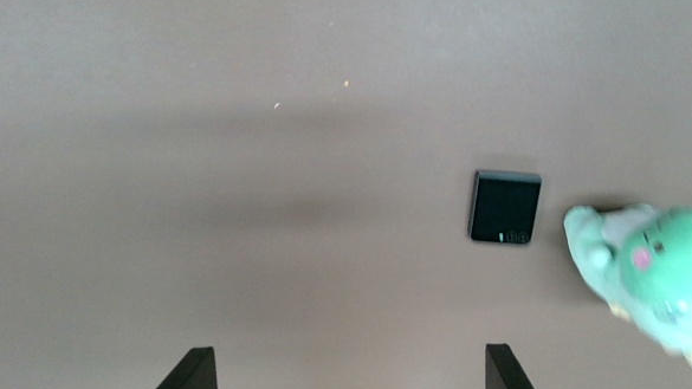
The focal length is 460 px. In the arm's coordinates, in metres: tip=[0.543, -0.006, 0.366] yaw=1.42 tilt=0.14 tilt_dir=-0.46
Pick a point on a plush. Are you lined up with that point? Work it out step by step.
Plush: at (674, 271)
Where the gripper would land: (382, 159)
Offset right in the picture ≈ 0.244 m
Offset up in the picture ≈ -0.064 m
Picture right, in the arm's axes = (cos(yaw), sin(yaw)) = (cos(1.42), sin(1.42)) = (0.150, 0.989)
Picture up, in the arm's axes = (-sin(yaw), cos(yaw)) = (-0.989, 0.150)
Move = offset right × picture right + offset up × picture up = 0.244 × (0.150, 0.989) + (-0.064) × (-0.989, 0.150) = (0.100, 0.232) m
Target = tip + move = (0.543, -0.006) + (0.100, 0.232) = (0.643, 0.226) m
Distance to move = √(0.100² + 0.232²) = 0.253 m
Lined up (within 0.02 m)? 0.253 ≥ 0.02, so no
